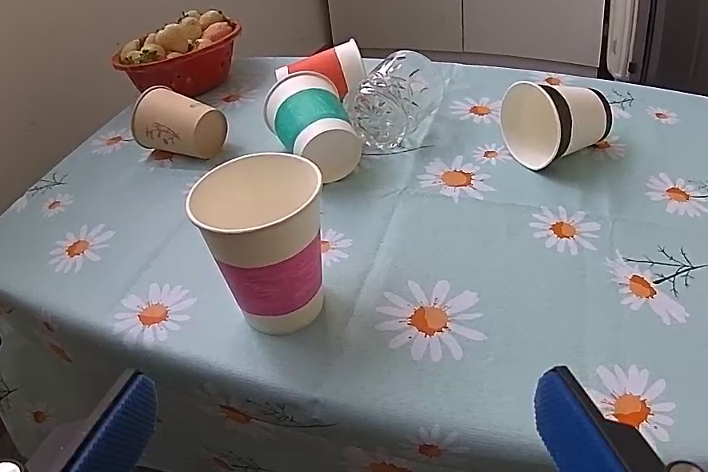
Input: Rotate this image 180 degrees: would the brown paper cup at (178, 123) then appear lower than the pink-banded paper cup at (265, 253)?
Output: yes
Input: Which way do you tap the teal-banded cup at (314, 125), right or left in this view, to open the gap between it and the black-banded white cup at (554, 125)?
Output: left
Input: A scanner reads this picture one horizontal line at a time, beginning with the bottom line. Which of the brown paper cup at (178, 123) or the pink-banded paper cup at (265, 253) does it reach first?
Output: the pink-banded paper cup
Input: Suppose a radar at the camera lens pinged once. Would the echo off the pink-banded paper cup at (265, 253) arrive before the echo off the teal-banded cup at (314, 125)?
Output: yes
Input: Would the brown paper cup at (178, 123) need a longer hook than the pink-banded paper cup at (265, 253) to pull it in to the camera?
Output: yes
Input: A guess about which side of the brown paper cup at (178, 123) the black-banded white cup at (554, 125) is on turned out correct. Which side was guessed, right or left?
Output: right
